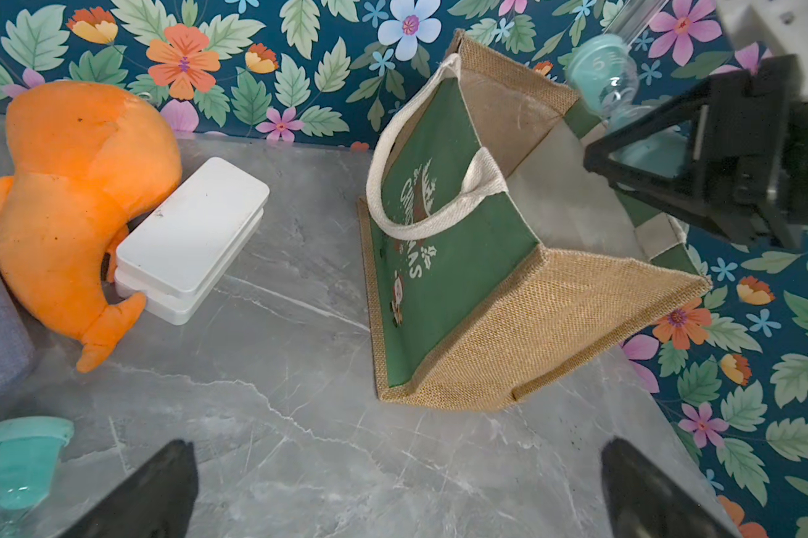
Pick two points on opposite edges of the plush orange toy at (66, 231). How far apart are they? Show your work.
Actual size ~ 17.6 cm
Edge pixels: (32, 313), (125, 90)
Apparent size = sqrt((125 - 32)**2 + (313 - 90)**2) = 242 px
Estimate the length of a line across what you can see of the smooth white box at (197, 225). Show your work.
Actual size ~ 13.6 cm
Edge pixels: (145, 294), (241, 169)
Apparent size = sqrt((241 - 145)**2 + (294 - 169)**2) = 158 px
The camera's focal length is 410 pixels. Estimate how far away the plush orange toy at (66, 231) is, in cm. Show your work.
Distance = focal length * actual size / apparent size = 410 * 17.6 / 242 = 29.8 cm
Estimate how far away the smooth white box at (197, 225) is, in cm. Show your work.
Distance = focal length * actual size / apparent size = 410 * 13.6 / 158 = 35.3 cm
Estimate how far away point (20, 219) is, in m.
0.297
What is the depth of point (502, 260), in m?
0.279
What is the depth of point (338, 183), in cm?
55.1
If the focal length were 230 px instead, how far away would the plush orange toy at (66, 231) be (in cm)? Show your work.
Distance = focal length * actual size / apparent size = 230 * 17.6 / 242 = 16.7 cm
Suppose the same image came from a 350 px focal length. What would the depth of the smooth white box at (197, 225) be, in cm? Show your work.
Distance = focal length * actual size / apparent size = 350 * 13.6 / 158 = 30.1 cm
